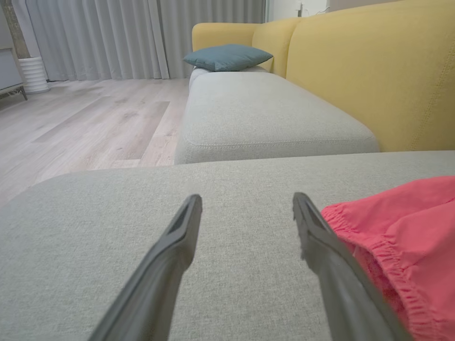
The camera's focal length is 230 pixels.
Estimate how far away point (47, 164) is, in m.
1.14
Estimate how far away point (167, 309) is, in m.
0.06
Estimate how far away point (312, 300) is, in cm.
18.4
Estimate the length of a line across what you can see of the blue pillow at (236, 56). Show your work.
True size ≈ 63.8 cm
Opposite edges: (184, 58), (272, 56)
Size in the image = √((272 - 184)² + (58 - 56)²) = 88 px
